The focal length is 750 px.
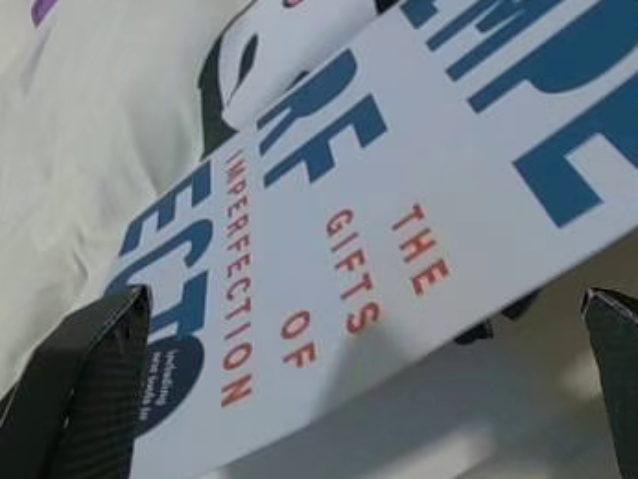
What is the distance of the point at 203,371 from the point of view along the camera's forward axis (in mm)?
162

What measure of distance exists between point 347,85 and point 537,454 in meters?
0.116

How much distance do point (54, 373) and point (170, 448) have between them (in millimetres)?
72

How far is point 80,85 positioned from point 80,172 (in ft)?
0.167

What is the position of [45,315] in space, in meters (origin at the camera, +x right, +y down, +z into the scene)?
(-0.100, 0.028, 0.276)

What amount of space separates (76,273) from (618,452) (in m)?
0.218

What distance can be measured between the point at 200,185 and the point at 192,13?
83mm

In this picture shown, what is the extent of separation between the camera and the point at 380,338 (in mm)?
135

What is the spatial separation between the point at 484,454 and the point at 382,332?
0.119 ft

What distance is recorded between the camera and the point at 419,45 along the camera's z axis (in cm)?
20.4

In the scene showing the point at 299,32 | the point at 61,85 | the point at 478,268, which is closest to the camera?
the point at 478,268

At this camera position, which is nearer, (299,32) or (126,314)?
(126,314)

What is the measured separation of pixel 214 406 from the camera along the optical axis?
0.151 m

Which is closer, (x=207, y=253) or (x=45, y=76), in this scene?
(x=207, y=253)

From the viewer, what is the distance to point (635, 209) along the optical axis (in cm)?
11.6

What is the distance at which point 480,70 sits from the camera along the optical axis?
0.174 metres

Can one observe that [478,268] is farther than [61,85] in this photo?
No

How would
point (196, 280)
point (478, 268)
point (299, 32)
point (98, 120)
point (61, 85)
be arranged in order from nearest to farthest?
point (478, 268) → point (196, 280) → point (299, 32) → point (98, 120) → point (61, 85)

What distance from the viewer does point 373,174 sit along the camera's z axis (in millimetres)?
176

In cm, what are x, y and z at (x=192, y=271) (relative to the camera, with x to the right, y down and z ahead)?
(-3.4, 0.9, 20.3)

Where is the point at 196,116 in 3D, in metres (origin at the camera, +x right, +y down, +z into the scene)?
(-0.046, -0.046, 0.280)

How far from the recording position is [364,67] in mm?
219

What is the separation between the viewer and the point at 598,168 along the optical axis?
127 millimetres
